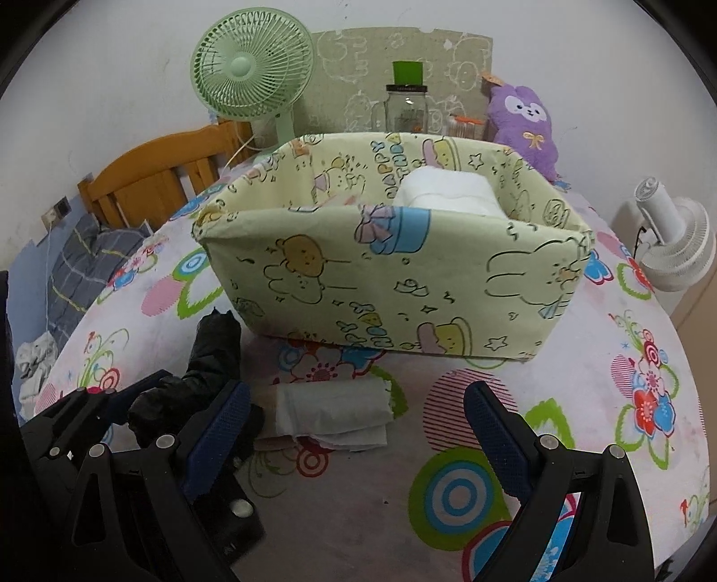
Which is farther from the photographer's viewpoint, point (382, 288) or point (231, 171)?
point (231, 171)

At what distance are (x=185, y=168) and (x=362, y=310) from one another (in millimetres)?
830

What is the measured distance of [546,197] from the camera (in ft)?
0.408

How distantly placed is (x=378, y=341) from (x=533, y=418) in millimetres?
109

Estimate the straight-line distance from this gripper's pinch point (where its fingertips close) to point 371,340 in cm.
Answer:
3.7

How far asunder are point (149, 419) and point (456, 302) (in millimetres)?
157

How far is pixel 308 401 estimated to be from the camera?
0.452ft

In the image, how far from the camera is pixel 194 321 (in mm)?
206

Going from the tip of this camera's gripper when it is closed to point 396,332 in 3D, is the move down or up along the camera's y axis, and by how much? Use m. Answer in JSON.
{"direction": "up", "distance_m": 0.022}

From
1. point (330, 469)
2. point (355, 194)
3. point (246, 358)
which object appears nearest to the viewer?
point (330, 469)

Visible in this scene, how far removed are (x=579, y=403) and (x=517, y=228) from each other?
0.132 metres

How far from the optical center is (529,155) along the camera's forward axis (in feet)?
1.203

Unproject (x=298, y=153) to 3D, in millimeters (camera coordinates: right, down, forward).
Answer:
(-50, -134, 211)

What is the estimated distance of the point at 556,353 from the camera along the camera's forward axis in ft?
0.516

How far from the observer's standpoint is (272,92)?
0.321 meters

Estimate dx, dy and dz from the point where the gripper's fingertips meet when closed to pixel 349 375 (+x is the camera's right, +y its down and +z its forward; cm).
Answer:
(-0.5, 0.6, 3.6)

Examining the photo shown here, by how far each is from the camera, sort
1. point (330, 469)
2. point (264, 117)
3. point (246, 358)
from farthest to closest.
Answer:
point (264, 117) → point (246, 358) → point (330, 469)

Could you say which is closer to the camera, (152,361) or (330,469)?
(330,469)

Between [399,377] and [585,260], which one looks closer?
[585,260]

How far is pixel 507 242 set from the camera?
0.095 m

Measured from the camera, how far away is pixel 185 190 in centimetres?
70.0

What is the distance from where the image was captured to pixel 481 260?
10.4 centimetres

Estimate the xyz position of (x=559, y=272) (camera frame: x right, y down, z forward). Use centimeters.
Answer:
(9.1, -1.6, 10.0)

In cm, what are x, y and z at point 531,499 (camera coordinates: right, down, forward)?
(4.2, 4.7, 4.4)

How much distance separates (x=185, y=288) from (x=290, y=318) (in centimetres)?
15.6

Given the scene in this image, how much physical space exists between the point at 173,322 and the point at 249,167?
1.389 ft

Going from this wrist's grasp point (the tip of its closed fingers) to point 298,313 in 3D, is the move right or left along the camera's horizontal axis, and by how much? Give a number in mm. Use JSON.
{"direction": "left", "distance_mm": 33}
